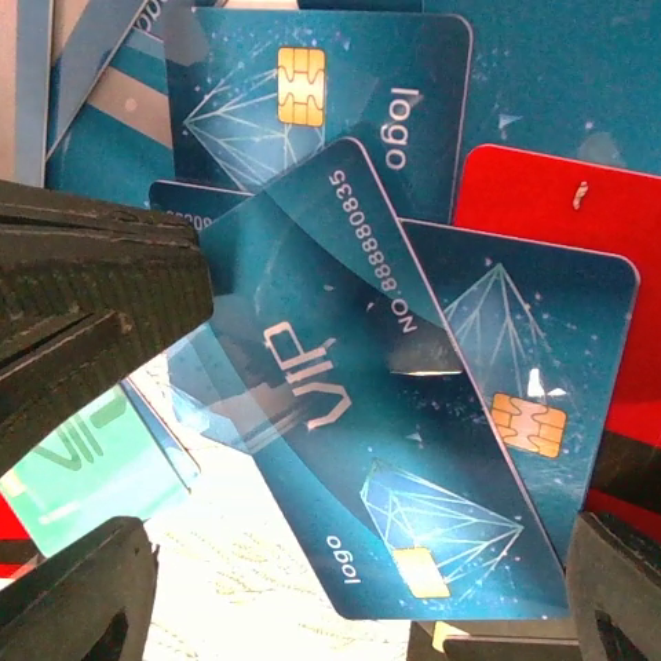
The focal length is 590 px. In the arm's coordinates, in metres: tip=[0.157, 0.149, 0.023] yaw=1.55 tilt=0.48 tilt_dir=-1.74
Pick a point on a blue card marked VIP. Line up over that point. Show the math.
Blue card marked VIP: pixel (383, 462)
Going straight down, the gripper lands at: (401, 499)
Gap right in the image: about -0.003 m
Gap up in the image: about 0.007 m
Image right, in the arm's axes = (cos(yaw), sin(yaw)) = (cos(1.55), sin(1.55)) = (0.021, 1.000)
Image up, in the arm's axes = (-sin(yaw), cos(yaw)) = (-1.000, 0.021)
Move = gap right * image right + gap up * image up = -0.003 * (0.021, 1.000) + 0.007 * (-1.000, 0.021) = (-0.007, -0.003) m
New position = tip + move = (0.157, 0.149) + (-0.007, -0.003) = (0.150, 0.146) m
Length of the move = sqrt((-0.007)^2 + (-0.003)^2) = 0.008 m
Already lined up (within 0.02 m)? 0.008 < 0.02, so yes
